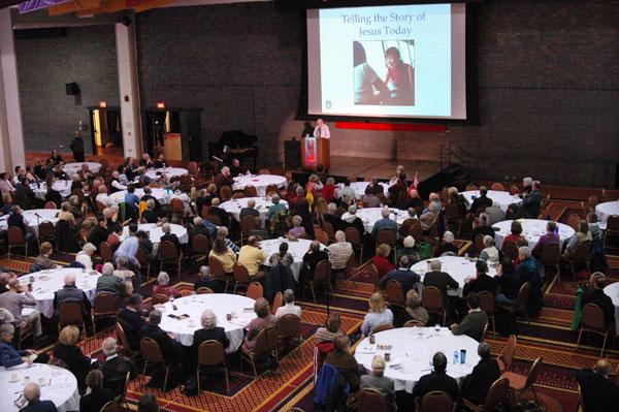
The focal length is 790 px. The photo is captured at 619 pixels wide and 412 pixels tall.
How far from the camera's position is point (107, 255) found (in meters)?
14.3

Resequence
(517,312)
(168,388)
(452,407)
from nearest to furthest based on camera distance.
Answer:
1. (452,407)
2. (168,388)
3. (517,312)

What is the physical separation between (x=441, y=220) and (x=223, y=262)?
4920mm

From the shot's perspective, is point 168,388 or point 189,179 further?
point 189,179

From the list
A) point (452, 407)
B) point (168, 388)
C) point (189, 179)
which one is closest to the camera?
point (452, 407)

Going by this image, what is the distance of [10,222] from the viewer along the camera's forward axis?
54.2 ft

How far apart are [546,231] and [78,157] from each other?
17840 mm

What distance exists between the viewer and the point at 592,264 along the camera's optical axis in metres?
13.7

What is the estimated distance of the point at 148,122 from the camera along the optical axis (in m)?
29.5

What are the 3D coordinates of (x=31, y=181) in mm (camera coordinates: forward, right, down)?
(20734, -7320, -652)

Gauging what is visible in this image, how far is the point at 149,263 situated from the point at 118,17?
631 inches

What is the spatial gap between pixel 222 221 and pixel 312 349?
222 inches

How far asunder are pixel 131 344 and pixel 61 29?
23384 millimetres

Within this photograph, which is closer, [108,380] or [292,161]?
[108,380]

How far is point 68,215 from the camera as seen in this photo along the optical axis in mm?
16641

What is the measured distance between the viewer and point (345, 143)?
1006 inches

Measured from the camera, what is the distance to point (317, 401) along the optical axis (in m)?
9.08

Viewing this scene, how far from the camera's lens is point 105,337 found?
12.5 metres

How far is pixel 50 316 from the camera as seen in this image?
12312 millimetres

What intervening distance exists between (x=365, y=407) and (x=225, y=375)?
2815 mm

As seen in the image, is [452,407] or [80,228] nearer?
[452,407]

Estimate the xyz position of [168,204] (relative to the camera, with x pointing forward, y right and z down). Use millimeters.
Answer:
(18125, -3241, -24)

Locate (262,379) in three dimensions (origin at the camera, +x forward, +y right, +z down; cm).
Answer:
(1086, -65, 239)
